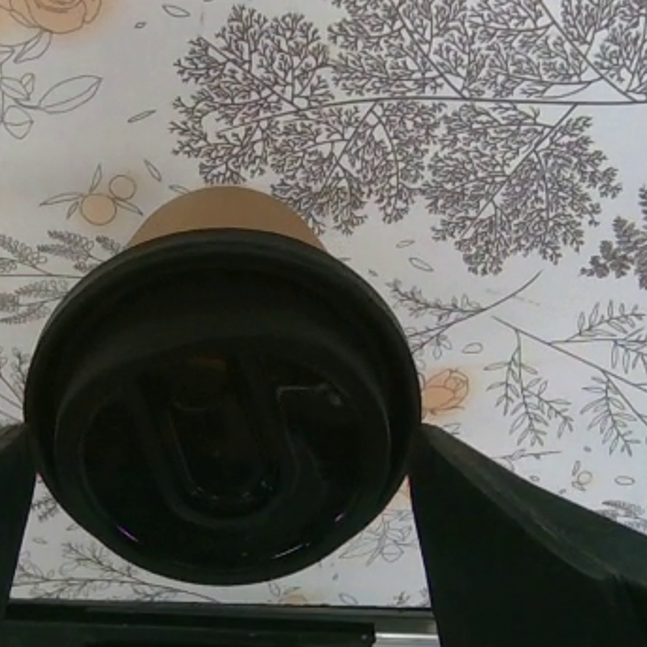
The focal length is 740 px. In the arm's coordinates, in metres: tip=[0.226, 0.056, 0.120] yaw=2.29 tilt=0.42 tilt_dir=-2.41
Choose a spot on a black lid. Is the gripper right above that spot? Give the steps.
Black lid: at (222, 403)
Going straight down, the gripper lands at: (219, 430)
Gap right in the picture: about 0.002 m
Gap up in the picture: about 0.006 m
Picture right, in the arm's axes = (cos(yaw), sin(yaw)) = (cos(2.29), sin(2.29)) = (-0.659, 0.752)
Picture up, in the arm's axes = (-sin(yaw), cos(yaw)) = (-0.752, -0.659)
Move = gap right * picture right + gap up * picture up = 0.002 * (-0.659, 0.752) + 0.006 * (-0.752, -0.659) = (-0.006, -0.002) m
New position = tip + move = (0.226, 0.056) + (-0.006, -0.002) = (0.220, 0.054) m
Distance to move = sqrt((-0.006)^2 + (-0.002)^2) = 0.006 m
Lined up (within 0.02 m)? 0.006 < 0.02, so yes
